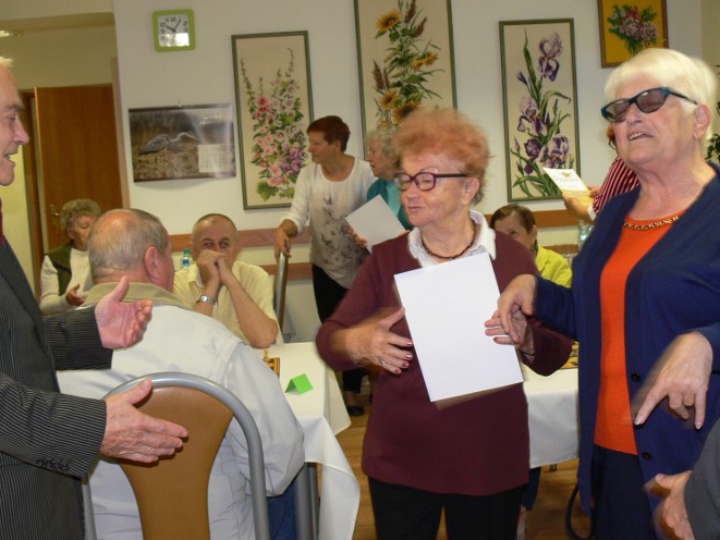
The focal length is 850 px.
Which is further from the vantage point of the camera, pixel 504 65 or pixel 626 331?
pixel 504 65

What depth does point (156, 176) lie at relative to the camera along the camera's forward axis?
615 cm

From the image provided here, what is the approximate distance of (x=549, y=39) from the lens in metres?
6.24

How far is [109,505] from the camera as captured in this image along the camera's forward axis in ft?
6.13

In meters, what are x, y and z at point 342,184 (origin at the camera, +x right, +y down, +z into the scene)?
(-0.11, -0.53, 5.25)

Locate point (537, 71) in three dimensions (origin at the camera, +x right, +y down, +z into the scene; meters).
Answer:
(1.30, -1.46, 6.24)

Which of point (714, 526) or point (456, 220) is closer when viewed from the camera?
point (714, 526)

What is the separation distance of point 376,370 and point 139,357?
63 cm

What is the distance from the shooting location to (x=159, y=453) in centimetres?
150

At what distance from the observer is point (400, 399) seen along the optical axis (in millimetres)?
1949

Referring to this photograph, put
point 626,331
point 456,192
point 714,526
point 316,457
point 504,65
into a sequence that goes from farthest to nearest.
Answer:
point 504,65 → point 316,457 → point 456,192 → point 626,331 → point 714,526

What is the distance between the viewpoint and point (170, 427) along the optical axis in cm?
147

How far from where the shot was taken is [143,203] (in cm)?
618

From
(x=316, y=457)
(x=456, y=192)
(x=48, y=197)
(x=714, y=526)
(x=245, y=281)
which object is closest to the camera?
(x=714, y=526)

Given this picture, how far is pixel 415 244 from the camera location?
2049 mm

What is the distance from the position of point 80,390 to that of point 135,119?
4543mm

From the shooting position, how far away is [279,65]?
240 inches

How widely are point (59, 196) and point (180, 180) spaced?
2409 millimetres

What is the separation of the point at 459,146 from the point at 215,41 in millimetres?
4474

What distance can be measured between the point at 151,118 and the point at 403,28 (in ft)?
6.36

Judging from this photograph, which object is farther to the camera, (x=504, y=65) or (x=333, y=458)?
(x=504, y=65)

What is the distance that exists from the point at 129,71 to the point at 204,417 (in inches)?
192

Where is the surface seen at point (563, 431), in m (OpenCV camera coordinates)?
(0.61, 0.49, 2.58)
